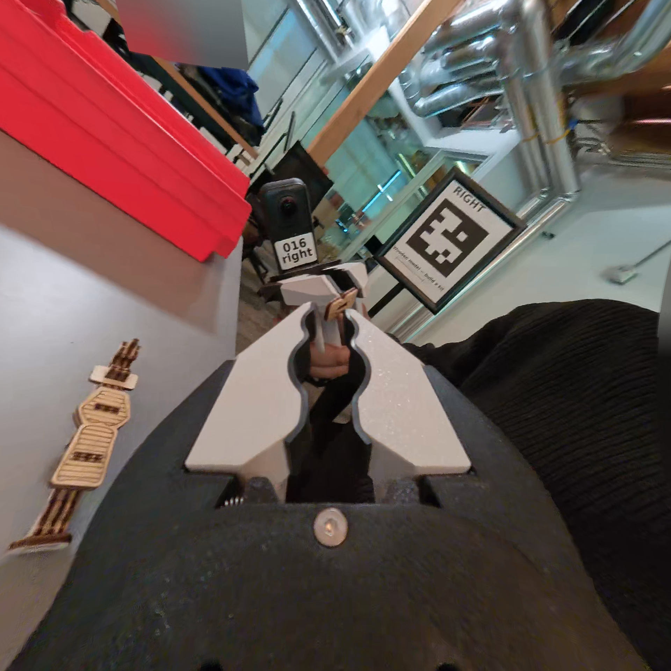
larger camera distance the point at 292,192 or the point at 498,293 ... The point at 498,293
the point at 317,222 or the point at 189,80 in front ... The point at 189,80
the point at 283,160 distance to camera ... 2.25 m
the point at 430,241 z distance from camera ... 0.77 m
the point at 518,38 depth estimate ... 1.82 m
